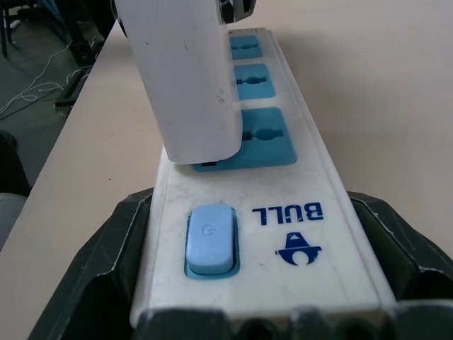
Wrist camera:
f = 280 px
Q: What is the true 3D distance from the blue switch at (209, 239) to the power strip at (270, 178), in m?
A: 0.025 m.
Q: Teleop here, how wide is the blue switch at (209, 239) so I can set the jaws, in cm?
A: 1.3 cm.
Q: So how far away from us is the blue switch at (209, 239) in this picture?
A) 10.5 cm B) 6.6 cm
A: B
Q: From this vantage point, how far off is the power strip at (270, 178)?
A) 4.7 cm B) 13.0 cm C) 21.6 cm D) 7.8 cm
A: D
